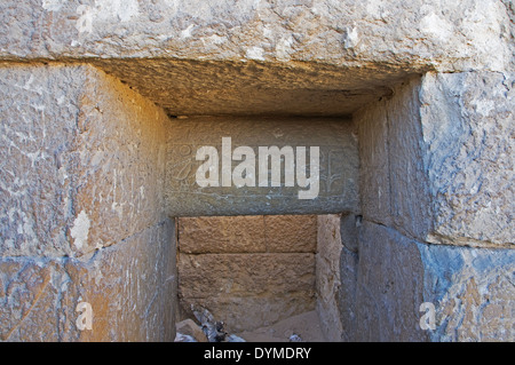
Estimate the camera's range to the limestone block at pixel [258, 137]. Roughly 194.4cm from the viewpoint.
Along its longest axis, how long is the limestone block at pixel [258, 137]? Estimated 85.0cm.
